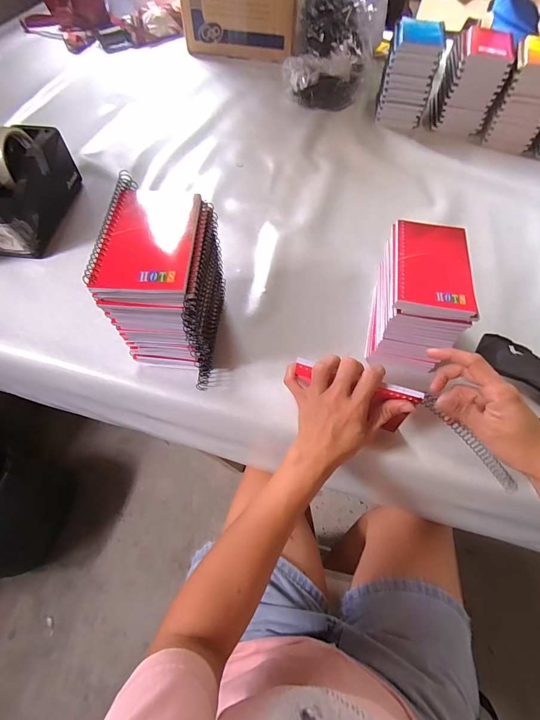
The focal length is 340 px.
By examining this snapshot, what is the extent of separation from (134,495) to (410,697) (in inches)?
35.78

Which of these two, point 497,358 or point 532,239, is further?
point 532,239

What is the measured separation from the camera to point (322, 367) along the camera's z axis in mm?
334

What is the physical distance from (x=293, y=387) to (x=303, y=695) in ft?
0.86

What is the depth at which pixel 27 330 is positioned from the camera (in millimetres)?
441

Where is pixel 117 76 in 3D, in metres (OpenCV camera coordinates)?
(-0.356, -0.661, 0.781)

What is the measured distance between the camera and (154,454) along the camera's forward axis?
107.9 cm

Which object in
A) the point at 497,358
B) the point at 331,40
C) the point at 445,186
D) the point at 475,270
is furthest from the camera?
the point at 331,40

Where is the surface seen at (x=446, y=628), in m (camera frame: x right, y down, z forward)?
(0.219, 0.333, 0.416)

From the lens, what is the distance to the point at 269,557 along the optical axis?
0.31 m

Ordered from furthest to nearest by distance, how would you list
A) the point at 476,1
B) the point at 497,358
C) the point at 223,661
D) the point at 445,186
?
the point at 476,1
the point at 445,186
the point at 497,358
the point at 223,661

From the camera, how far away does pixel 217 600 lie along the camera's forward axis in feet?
0.94

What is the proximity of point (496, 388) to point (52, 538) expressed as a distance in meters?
1.15

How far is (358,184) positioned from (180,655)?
2.281ft

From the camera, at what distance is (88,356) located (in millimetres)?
434

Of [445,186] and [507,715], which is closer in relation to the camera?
[445,186]

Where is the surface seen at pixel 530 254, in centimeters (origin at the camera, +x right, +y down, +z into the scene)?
(42.0, -17.1, 54.0)

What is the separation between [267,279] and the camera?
0.51 metres

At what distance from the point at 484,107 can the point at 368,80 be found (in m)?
0.24

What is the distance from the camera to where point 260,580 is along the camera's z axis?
1.010 feet

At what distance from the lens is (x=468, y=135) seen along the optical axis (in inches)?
27.66

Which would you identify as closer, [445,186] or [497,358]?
[497,358]

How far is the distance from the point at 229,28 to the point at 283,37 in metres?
0.13
